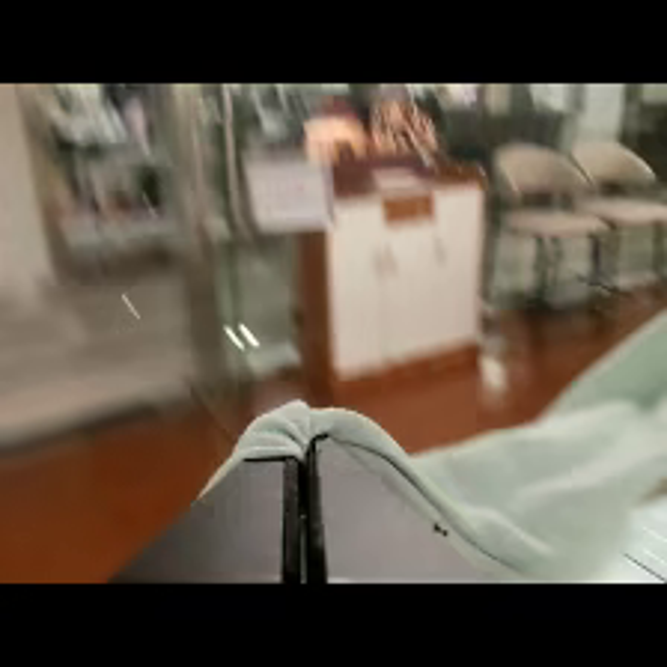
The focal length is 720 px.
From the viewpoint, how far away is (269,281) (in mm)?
2461

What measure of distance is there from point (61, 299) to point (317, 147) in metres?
0.952

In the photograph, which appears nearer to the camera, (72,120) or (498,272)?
(72,120)

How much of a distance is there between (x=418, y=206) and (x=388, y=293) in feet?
0.987

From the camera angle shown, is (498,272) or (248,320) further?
(498,272)

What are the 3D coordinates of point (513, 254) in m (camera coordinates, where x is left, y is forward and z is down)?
(-0.839, 2.955, -0.375)

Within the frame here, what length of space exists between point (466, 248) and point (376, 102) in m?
0.588

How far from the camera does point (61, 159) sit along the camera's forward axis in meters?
2.129

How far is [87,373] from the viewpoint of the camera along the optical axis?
2268mm

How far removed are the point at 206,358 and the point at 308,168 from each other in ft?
2.447

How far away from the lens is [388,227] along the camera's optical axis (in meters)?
2.324

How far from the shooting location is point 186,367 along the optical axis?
2409 mm

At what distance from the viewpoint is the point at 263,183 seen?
2.084 meters

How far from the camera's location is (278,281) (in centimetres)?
247.7

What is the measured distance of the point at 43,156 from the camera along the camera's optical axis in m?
2.101

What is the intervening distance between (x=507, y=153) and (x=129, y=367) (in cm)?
166.9

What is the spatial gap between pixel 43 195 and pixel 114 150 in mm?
255

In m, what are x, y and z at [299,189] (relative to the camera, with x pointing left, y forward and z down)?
(0.033, 2.112, -0.461)

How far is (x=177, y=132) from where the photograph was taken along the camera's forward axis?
220.5cm

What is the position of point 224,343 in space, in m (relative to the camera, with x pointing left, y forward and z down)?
(0.293, 2.447, -0.004)

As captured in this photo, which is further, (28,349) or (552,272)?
(552,272)
